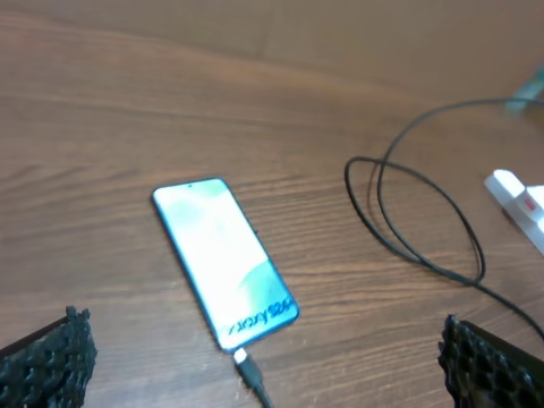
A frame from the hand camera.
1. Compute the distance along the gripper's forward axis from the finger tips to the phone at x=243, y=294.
16.6 centimeters
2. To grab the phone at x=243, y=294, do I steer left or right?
left
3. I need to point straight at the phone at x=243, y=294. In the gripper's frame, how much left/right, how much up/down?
2.2 centimeters to the left; 12.5 centimeters down
